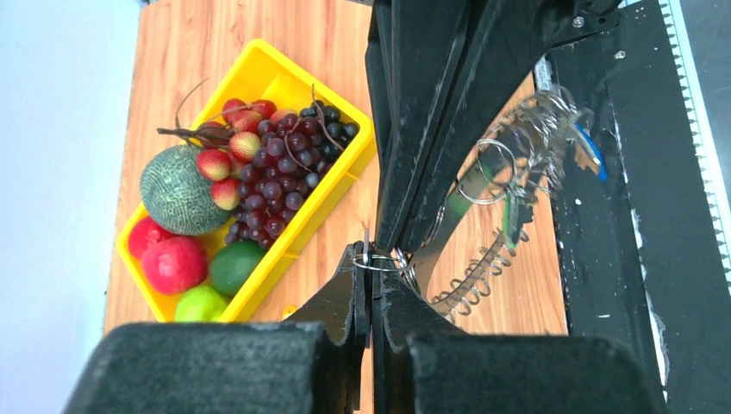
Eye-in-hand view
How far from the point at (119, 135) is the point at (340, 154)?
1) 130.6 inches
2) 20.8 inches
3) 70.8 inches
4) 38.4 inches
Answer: 2)
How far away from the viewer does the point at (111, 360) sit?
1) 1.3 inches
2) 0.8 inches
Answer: 1)
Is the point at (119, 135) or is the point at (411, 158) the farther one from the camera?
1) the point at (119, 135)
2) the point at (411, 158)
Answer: 1)
